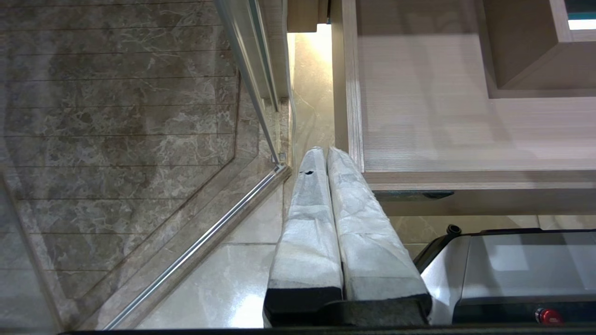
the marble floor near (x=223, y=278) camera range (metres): 0.611
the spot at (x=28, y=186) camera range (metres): 0.645
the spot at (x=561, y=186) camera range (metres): 0.265
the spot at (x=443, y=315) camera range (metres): 0.381
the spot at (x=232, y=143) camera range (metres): 0.672
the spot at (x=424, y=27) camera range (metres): 0.471
